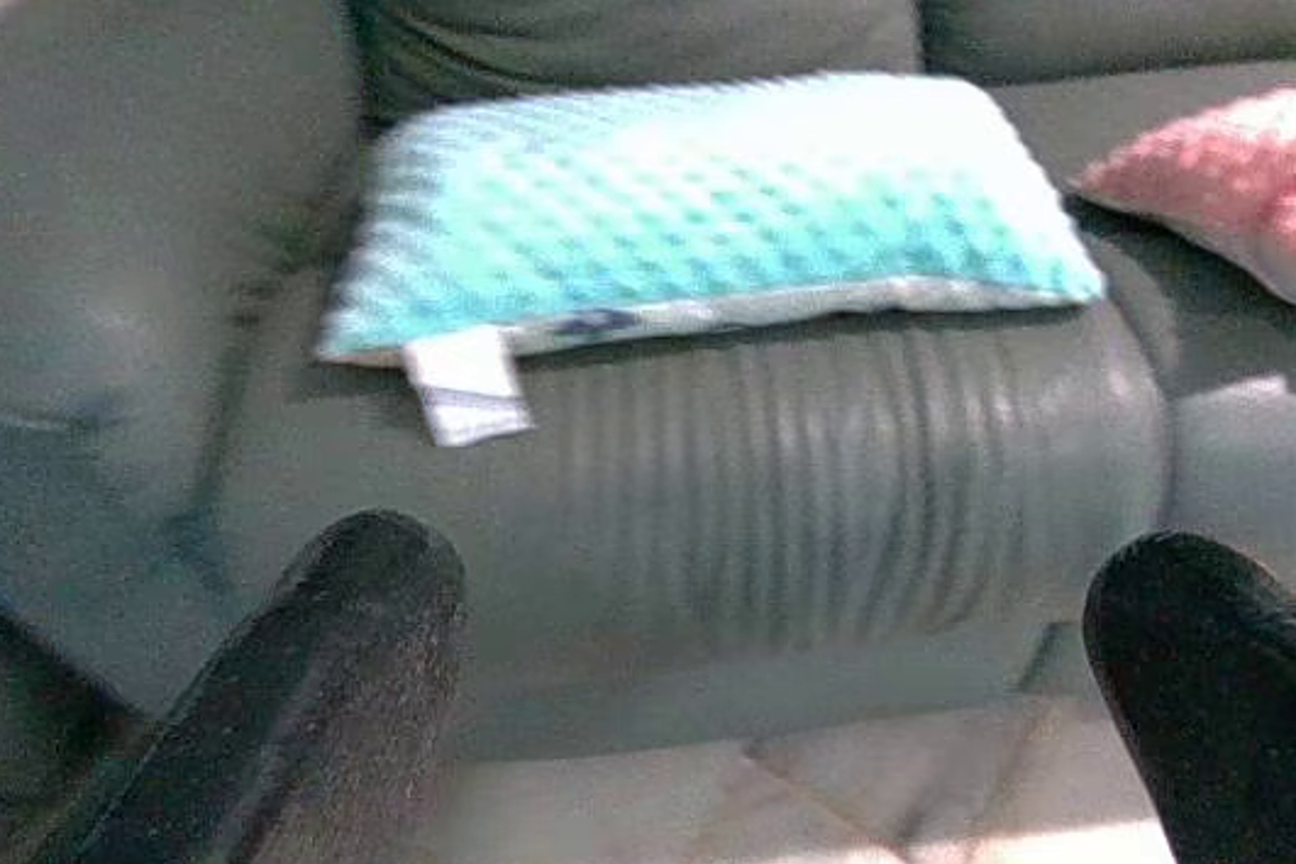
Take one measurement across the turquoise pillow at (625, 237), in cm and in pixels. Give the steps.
Real span: about 41.6 cm
Opposite edges: (330, 305), (1025, 147)
Span in the image = sqrt((1025 - 330)^2 + (305 - 147)^2) = 713 px
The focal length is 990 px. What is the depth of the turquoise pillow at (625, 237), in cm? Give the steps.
Distance from the camera = focal length * real span / span in the image = 990 * 41.6 / 713 = 57.8 cm
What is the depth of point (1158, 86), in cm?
86.8
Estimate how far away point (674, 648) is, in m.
0.588
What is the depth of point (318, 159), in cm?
76.9
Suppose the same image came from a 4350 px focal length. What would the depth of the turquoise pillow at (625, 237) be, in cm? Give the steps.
Distance from the camera = focal length * real span / span in the image = 4350 * 41.6 / 713 = 253.8 cm
